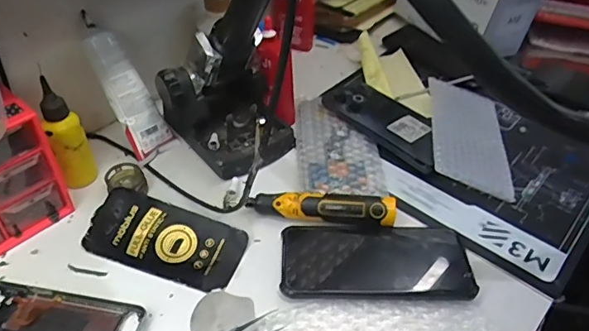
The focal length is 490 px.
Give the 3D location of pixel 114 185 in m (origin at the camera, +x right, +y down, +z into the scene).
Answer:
(-0.181, 0.020, 0.490)

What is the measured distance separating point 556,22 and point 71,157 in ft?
2.525

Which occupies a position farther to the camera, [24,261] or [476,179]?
[476,179]

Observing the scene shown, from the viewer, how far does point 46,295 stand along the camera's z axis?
40.8cm

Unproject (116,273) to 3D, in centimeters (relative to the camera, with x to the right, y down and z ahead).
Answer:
(-15.7, 9.5, 43.0)

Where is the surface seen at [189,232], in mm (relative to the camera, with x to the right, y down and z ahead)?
(-99, 63, 458)

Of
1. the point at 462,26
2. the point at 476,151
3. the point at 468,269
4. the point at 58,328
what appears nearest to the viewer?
the point at 462,26

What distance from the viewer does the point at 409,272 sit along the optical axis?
1.383ft

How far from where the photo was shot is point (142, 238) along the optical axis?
0.454 meters

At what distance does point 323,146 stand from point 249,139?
0.279ft

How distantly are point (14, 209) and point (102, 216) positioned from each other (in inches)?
2.92

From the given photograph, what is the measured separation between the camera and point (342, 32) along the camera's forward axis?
0.768 m

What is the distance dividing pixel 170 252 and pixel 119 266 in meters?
0.045

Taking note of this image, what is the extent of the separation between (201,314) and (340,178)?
0.654ft

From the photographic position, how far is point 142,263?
0.440 metres

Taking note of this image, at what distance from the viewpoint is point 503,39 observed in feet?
2.534

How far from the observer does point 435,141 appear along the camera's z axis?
0.527m

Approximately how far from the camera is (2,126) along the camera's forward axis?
15.31 inches

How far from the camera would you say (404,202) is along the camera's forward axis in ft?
1.661

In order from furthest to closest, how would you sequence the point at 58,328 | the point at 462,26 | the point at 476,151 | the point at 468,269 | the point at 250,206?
1. the point at 476,151
2. the point at 250,206
3. the point at 468,269
4. the point at 58,328
5. the point at 462,26

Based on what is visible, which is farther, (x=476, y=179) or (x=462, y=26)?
(x=476, y=179)

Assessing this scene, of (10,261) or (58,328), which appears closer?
(58,328)

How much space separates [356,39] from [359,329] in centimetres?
47.9
